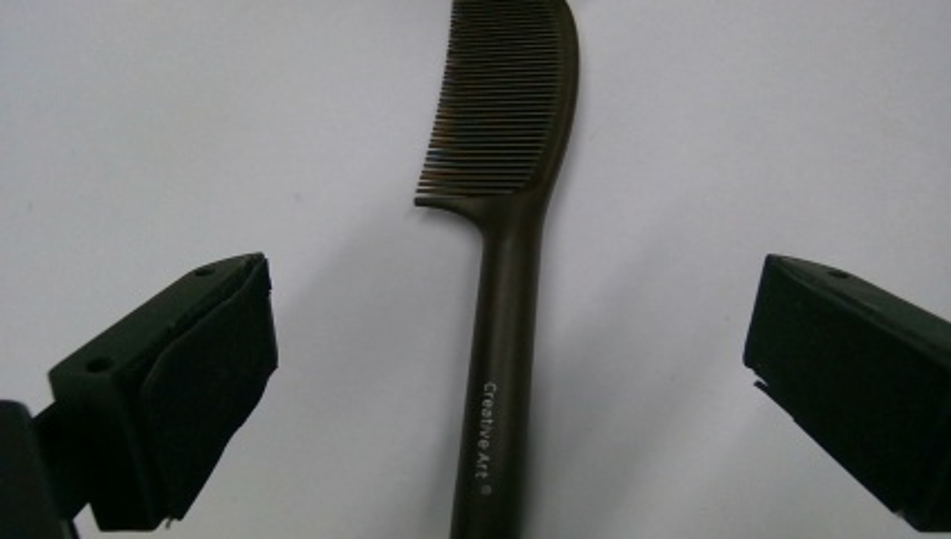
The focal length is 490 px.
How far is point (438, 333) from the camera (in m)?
0.158
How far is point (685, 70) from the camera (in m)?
0.180
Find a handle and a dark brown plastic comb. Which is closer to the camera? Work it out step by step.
Handle: pixel (487, 510), depth ≈ 12.7 cm
Dark brown plastic comb: pixel (510, 81), depth ≈ 18.0 cm
Comparison: 12.7 < 18.0
Answer: handle
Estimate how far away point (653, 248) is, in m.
0.160
